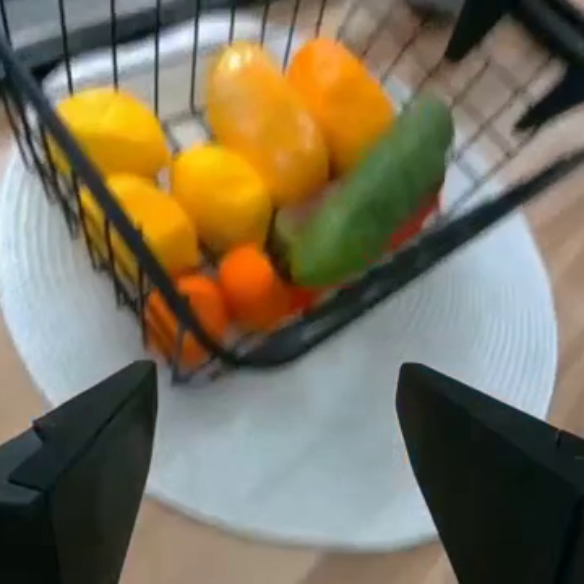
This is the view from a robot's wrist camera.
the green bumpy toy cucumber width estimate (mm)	37
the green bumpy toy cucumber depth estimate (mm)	255
